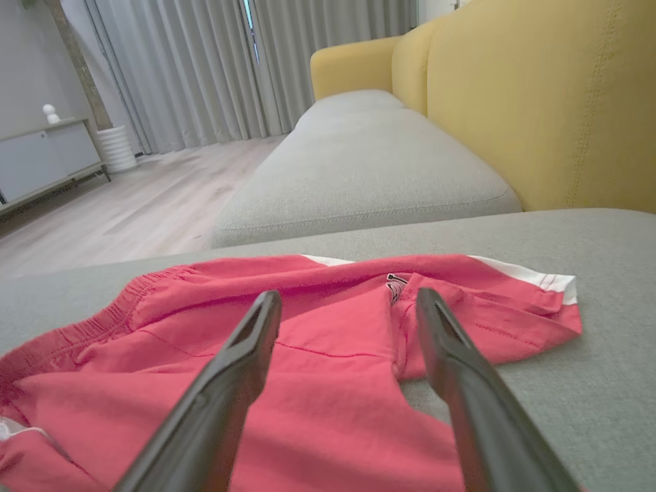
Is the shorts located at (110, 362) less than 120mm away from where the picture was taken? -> no
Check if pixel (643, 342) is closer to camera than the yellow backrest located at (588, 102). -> yes
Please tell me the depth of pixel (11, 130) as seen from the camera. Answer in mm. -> 2358mm
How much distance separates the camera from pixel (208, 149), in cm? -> 337.4cm
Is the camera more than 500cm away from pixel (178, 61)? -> no
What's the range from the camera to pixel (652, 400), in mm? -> 160mm
